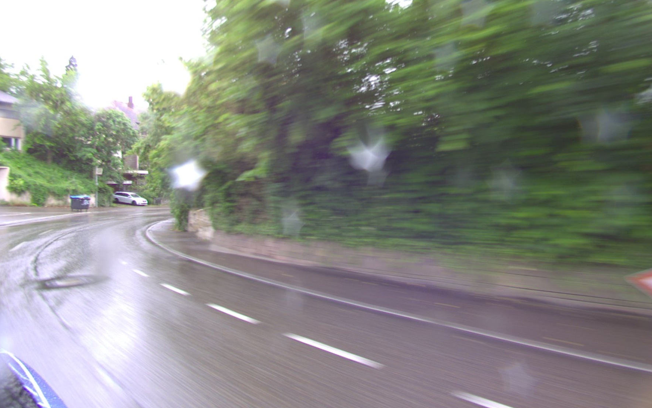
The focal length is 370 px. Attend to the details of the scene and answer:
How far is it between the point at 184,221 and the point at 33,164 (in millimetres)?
29246

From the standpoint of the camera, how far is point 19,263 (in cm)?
903

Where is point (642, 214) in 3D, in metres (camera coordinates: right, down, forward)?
(3.81, 0.12, 4.45)

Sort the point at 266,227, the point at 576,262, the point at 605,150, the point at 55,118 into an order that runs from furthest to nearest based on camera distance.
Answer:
the point at 55,118
the point at 266,227
the point at 576,262
the point at 605,150

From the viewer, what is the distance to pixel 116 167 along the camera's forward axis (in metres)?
41.0

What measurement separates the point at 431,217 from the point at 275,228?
4.47m

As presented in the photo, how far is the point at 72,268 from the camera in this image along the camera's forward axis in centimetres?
837

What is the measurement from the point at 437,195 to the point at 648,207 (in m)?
2.86

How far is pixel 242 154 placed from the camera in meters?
9.53

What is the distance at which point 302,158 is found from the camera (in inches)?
327

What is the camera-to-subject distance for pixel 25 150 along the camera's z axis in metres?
36.4

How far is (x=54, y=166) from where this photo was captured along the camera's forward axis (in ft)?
127

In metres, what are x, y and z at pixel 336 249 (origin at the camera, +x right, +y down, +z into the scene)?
(0.23, 0.95, 7.98)

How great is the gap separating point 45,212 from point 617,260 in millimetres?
36700

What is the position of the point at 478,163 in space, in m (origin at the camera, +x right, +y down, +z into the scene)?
(2.31, -0.59, 5.59)

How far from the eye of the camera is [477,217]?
5814 mm

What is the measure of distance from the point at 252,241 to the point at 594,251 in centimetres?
799

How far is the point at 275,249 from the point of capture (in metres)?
9.59

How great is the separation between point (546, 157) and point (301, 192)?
4988 millimetres

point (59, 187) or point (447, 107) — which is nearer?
point (447, 107)

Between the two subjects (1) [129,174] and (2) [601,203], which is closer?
(2) [601,203]

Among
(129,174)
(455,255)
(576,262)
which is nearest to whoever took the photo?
(576,262)

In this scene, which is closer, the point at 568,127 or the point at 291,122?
the point at 568,127
